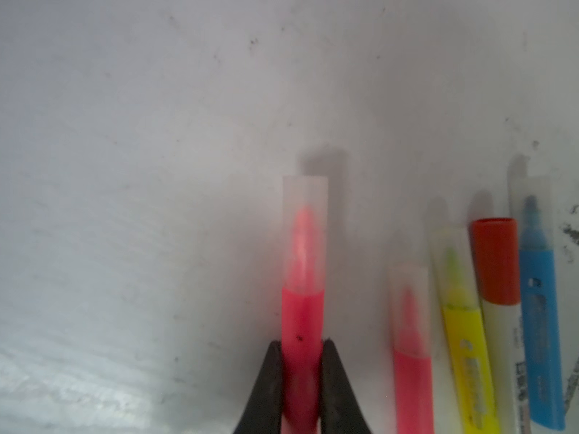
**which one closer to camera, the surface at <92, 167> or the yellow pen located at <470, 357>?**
surface at <92, 167>

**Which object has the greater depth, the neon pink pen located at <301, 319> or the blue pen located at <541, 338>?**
blue pen

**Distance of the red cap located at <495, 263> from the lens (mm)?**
112

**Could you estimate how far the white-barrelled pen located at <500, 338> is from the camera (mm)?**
115

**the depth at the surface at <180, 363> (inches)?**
4

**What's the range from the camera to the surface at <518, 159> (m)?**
0.13

